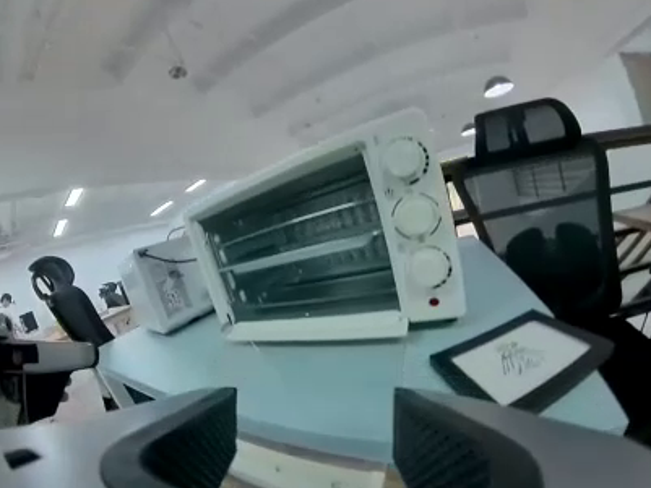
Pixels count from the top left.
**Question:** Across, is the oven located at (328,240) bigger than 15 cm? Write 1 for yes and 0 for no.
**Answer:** 1

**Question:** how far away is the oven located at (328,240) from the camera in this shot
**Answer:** About 339 mm

